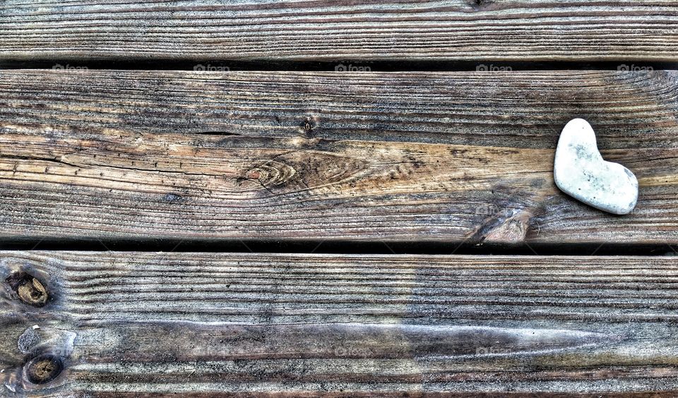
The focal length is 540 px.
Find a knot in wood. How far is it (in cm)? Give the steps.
Location: (28, 288)
Edge pixels: (10, 275), (46, 302)
Span in pixels = √((46 − 10)² + (302 − 275)²) = 45 px
Real span ≈ 2.6 cm
Distance = focal length × real span / span in pixels = 540 × 2.6 / 45 = 31.2 cm
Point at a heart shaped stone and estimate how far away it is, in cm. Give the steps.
Location: (592, 171)
Edge pixels: (560, 134), (628, 212)
Span in pixels = √((628 − 560)² + (212 − 134)²) = 103 px
Real span ≈ 6.0 cm
Distance = focal length × real span / span in pixels = 540 × 6.0 / 103 = 31.5 cm
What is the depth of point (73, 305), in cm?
31.4
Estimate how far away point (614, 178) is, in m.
0.308
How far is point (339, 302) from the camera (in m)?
0.315
